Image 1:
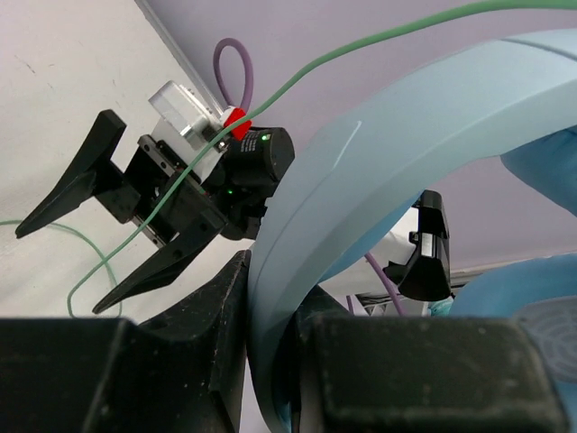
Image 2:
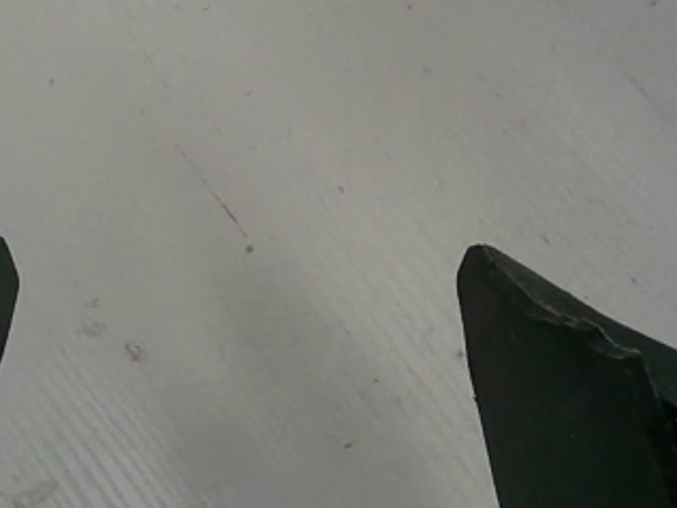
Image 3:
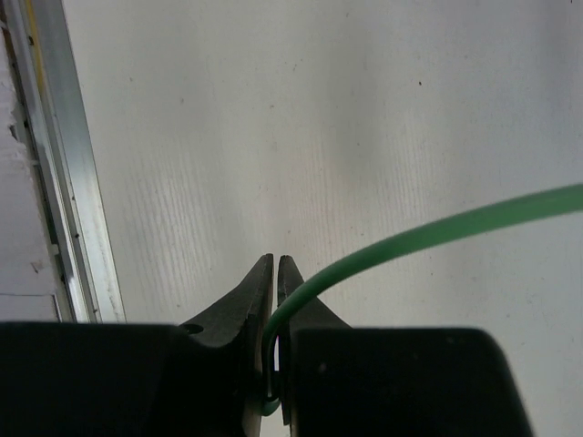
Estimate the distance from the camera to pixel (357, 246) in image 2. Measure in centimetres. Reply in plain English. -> Pixel (357, 246) in image 2 lies at roughly 26.5 centimeters from the camera.
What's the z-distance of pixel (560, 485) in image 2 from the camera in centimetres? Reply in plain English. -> Pixel (560, 485) in image 2 has a depth from the camera of 10.7 centimeters.
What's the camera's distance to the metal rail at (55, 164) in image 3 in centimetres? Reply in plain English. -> Seen from the camera, the metal rail at (55, 164) in image 3 lies at a depth of 25.5 centimeters.
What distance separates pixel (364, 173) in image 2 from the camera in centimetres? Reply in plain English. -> The range from the camera to pixel (364, 173) in image 2 is 26.9 centimeters.
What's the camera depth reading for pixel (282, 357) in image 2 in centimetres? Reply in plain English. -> From where the picture was taken, pixel (282, 357) in image 2 is about 25.9 centimeters away.
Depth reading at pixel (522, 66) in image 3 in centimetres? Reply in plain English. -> Pixel (522, 66) in image 3 sits 28.2 centimeters from the camera.
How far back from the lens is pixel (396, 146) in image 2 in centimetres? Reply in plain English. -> The camera sees pixel (396, 146) in image 2 at a depth of 27.1 centimeters.
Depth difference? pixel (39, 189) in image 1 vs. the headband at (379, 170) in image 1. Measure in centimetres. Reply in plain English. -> The extra depth of pixel (39, 189) in image 1 over the headband at (379, 170) in image 1 is 43.6 centimeters.
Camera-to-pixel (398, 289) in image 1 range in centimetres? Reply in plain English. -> The photo places pixel (398, 289) in image 1 at a depth of 45.2 centimeters.
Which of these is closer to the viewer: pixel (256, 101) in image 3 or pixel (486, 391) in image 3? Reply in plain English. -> Of pixel (256, 101) in image 3 and pixel (486, 391) in image 3, the shallower in depth is pixel (486, 391) in image 3.
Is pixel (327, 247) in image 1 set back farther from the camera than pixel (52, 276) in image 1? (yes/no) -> no
